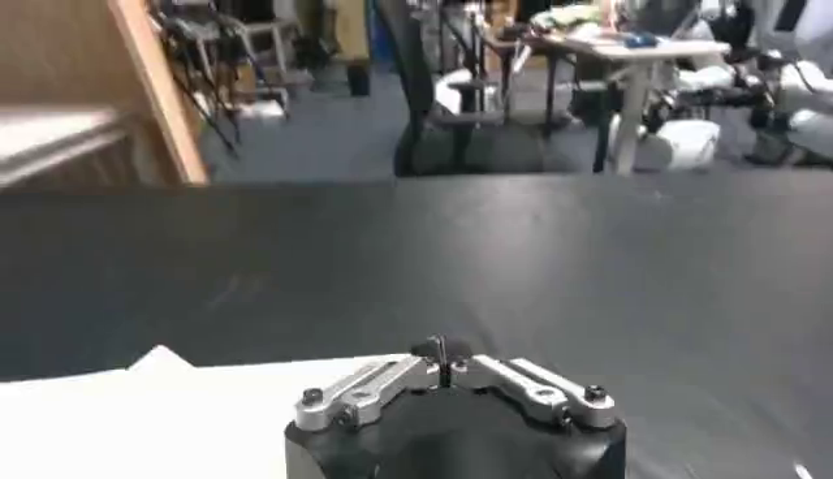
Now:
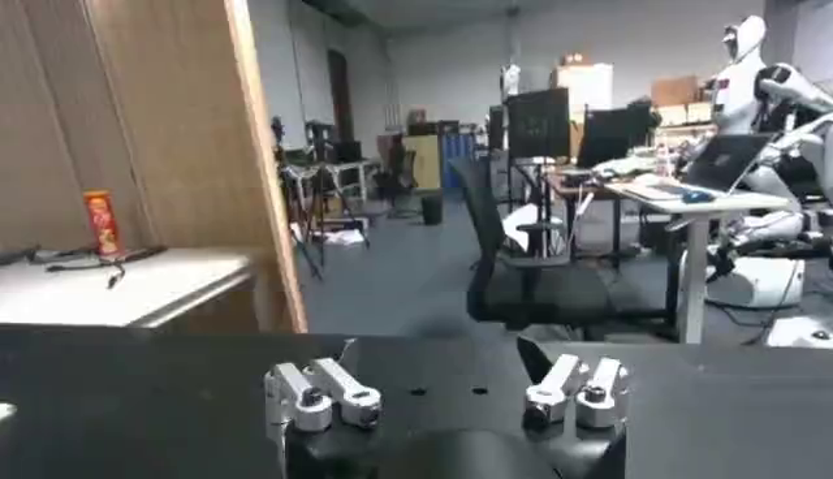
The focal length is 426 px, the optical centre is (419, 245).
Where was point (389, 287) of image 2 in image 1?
[314, 162]
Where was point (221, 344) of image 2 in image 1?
[55, 202]
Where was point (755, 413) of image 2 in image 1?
[721, 234]
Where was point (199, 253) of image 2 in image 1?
[52, 110]
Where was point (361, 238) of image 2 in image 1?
[280, 111]
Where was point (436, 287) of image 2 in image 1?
[365, 160]
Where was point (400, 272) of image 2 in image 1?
[325, 147]
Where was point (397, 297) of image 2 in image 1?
[323, 172]
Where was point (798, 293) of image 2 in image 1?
[711, 156]
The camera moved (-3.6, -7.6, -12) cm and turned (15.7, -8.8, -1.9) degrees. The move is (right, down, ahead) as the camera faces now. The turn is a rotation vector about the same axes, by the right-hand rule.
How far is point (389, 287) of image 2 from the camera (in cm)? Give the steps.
Match in image 1: (314, 162)
Lens distortion: small
With the camera's turn undone = (314, 162) rotated by (-15.7, 8.8, 1.9) degrees = (384, 278)
Disparity in y = 278 - 287 = -9 px, too small to triangulate
Depth ≈ 341.8 cm
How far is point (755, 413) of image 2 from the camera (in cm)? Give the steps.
Match in image 1: (721, 234)
Lens distortion: small
With the camera's turn undone = (721, 234) rotated by (-15.7, 8.8, 1.9) degrees = (845, 373)
Disparity in x = 845 - 755 = 90 px
Pixels from centre = 845 - 419 = 426 px
Depth = (focal length * move right - pixels from centre * move ahead) / disparity = (426 * (-3.6) - 426 * (-12)) / 90 = (-1533.6 - (-5112)) / 90 = 3578.4 / 90 = 39.8 cm
